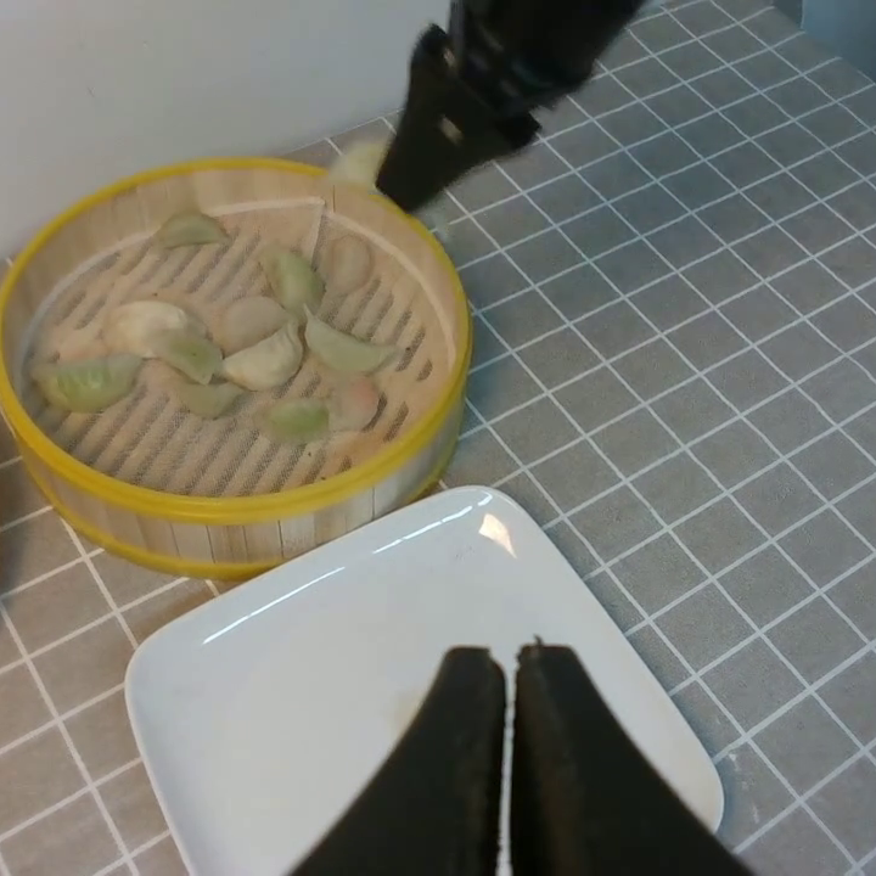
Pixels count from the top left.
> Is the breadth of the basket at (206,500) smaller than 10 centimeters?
nope
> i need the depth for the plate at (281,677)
55.1 centimeters
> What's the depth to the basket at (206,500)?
52.9 centimeters
